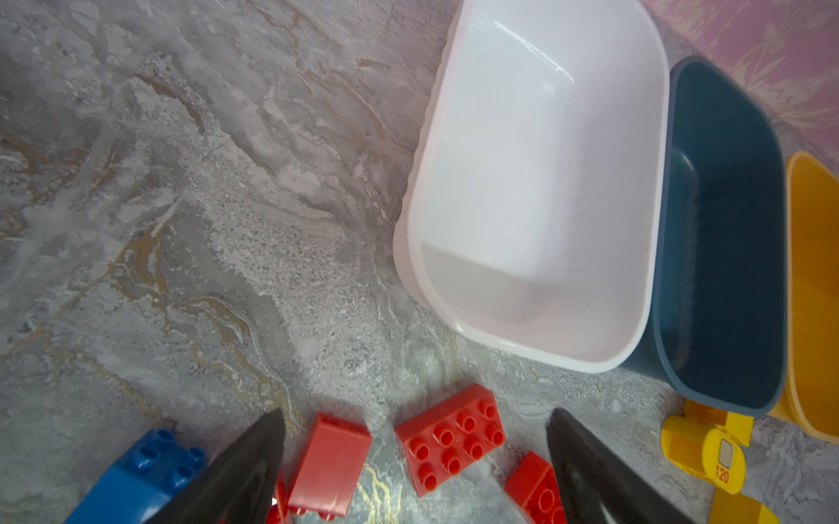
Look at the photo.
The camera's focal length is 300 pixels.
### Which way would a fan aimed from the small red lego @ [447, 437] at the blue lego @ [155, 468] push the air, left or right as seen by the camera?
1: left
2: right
1: left

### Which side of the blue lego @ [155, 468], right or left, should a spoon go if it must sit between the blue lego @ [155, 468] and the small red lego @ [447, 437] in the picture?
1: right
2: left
1: right

